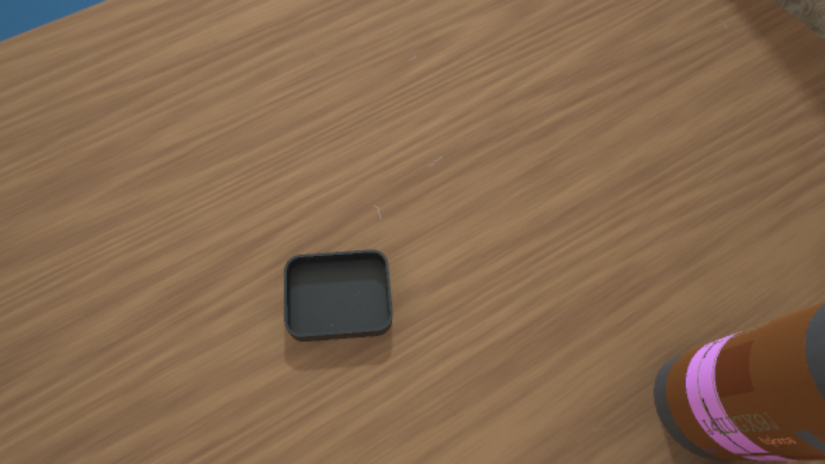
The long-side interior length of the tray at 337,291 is 0.066 m.
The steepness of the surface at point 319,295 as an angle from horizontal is 0 degrees.
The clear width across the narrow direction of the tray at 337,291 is 0.053 m.
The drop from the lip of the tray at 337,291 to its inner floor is 0.012 m.
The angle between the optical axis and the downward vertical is 26 degrees.
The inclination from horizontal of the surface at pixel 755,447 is 90 degrees.
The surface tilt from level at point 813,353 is 90 degrees.
